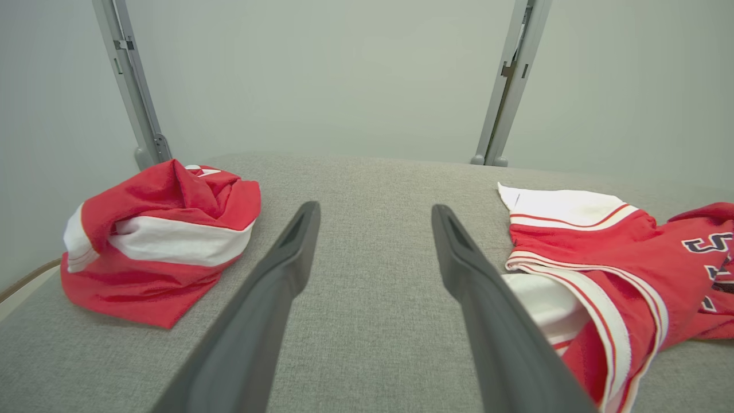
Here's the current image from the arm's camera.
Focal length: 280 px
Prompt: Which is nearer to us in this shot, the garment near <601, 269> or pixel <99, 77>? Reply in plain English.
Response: For the garment near <601, 269> versus pixel <99, 77>, closer to the camera is the garment near <601, 269>.

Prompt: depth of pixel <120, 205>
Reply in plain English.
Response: The camera's distance to pixel <120, 205> comes out to 7 inches.

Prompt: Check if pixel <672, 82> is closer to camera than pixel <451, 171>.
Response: Nope.

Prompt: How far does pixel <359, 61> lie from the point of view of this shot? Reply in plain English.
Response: Pixel <359, 61> appears at a camera distance of 29 inches.

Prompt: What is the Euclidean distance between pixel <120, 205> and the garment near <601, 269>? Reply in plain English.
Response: The actual distance between pixel <120, 205> and the garment near <601, 269> is close to 14 inches.

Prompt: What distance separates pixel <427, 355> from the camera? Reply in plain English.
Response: In this image, the depth of pixel <427, 355> is roughly 8 inches.

